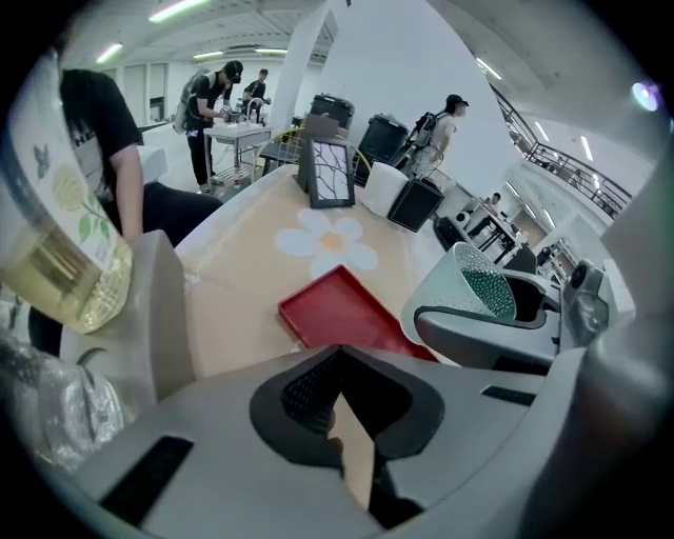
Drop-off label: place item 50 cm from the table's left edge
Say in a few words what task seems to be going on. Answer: Handling objects on a table
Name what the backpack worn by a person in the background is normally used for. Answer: Carrying belongings
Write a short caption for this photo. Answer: Robot gripper over a cluttered table
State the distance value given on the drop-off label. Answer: 50 cm
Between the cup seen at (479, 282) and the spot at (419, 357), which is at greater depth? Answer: The spot at (419, 357)
